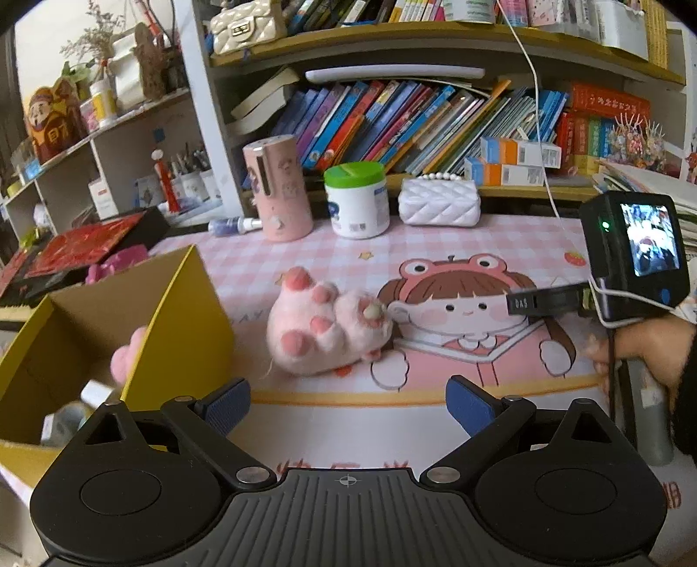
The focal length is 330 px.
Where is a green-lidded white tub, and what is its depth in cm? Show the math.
Pixel: (357, 201)
Edges: (327, 204), (388, 197)
Apparent size = √((388 - 327)² + (204 - 197)²) = 61 px
Physical size ≈ 8.9 cm
Depth = focal length × physical size / apparent size = 330 × 8.9 / 61 = 48.1 cm
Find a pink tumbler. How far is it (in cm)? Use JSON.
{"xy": [281, 188], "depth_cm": 46.0}
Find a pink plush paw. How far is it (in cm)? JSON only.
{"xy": [322, 327], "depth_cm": 25.7}
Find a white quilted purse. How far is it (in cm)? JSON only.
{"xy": [440, 203], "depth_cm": 44.8}
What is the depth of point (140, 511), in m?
0.041
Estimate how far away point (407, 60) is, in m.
0.468
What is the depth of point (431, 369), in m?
0.281
